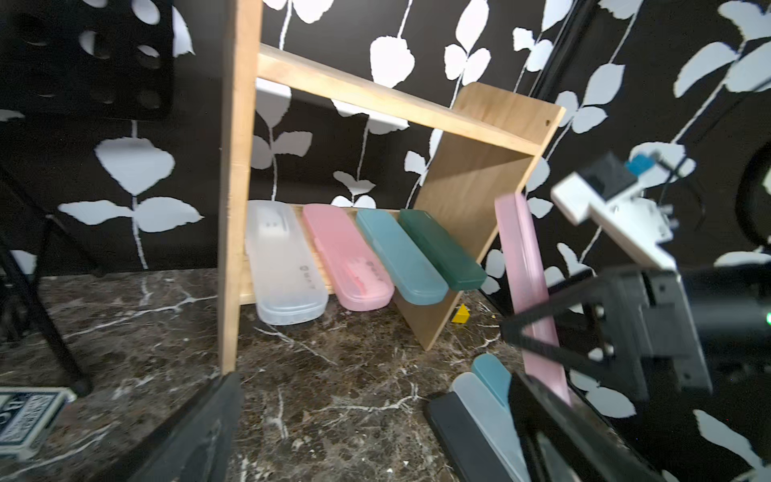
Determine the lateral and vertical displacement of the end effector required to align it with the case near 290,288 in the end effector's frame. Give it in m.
To line the gripper up with the case near 290,288 in its own frame, it should move 0.095 metres left and 0.092 metres down.
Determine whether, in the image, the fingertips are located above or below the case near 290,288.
The fingertips appear below the case near 290,288 in the image.
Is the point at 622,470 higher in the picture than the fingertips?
No.
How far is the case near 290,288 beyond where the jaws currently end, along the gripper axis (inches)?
Projected onto the approach axis, the distance from the fingertips to the case near 290,288 comes to 6.8 inches.
